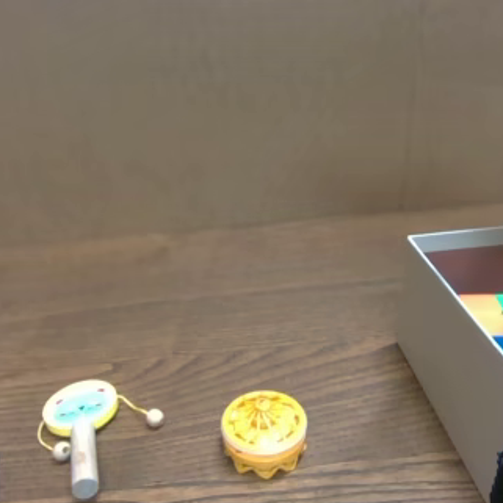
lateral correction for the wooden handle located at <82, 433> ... left
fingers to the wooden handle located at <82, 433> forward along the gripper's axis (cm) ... 17
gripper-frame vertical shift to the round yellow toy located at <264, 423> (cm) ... 14 down
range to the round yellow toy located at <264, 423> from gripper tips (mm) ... 216
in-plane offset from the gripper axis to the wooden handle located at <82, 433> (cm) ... 10 left, then 15 down
